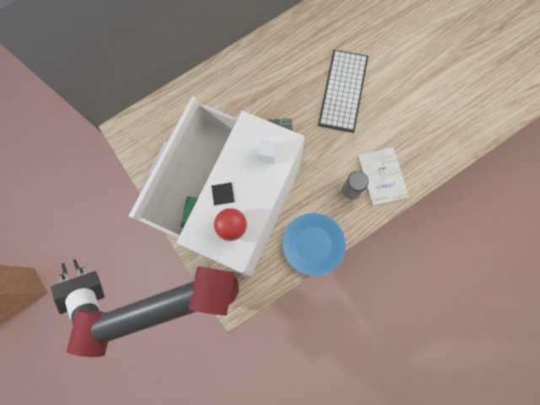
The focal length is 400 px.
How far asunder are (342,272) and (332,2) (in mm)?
1243

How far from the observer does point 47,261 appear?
2.099 metres

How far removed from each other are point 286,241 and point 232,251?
316mm

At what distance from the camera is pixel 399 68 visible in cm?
144.4

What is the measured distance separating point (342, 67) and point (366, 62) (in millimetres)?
87

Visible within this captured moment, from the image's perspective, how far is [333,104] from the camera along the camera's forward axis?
1402 millimetres

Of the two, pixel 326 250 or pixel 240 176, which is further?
pixel 326 250

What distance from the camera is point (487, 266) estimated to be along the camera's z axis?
80.36 inches

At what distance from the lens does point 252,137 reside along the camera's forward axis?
108.8 centimetres

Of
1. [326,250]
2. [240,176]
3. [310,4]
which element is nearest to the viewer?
[240,176]

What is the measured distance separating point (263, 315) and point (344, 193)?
956 mm

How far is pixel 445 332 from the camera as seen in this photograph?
1977 millimetres

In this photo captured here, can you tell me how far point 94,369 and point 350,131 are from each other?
1678mm

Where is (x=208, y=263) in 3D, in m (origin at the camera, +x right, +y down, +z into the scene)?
(-0.201, 0.201, 1.311)

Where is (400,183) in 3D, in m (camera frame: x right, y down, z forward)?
(0.435, -0.063, 1.335)

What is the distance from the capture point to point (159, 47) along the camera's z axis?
126.6cm

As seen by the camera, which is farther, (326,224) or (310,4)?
(310,4)

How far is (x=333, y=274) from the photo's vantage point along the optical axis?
2.050 meters

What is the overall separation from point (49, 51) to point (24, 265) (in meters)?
1.473

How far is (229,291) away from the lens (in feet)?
2.875

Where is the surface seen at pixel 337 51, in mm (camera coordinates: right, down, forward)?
(245, -544, 1445)

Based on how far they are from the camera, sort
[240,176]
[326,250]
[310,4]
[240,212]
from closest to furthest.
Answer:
[240,212] < [240,176] < [326,250] < [310,4]
